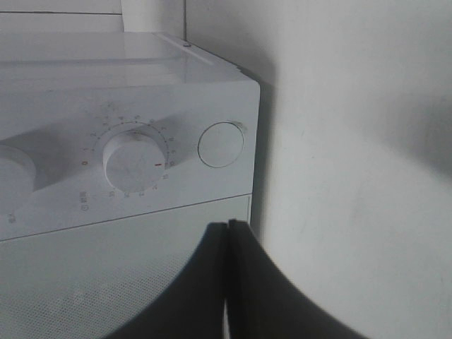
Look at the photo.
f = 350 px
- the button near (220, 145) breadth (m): 0.03
